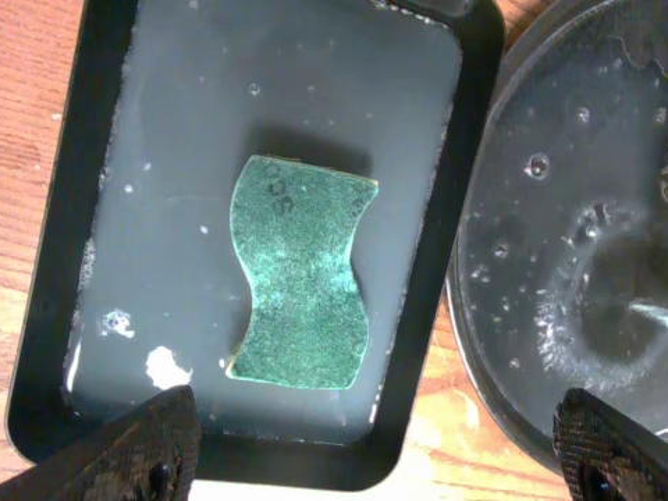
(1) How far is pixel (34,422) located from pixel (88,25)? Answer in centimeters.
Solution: 18 cm
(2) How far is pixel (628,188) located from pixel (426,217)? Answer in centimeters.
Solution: 14 cm
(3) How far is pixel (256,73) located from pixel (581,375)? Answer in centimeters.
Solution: 28 cm
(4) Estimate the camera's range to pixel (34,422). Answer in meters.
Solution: 0.23 m
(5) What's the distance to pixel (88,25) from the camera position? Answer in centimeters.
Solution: 20 cm
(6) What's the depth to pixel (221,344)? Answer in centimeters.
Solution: 26 cm
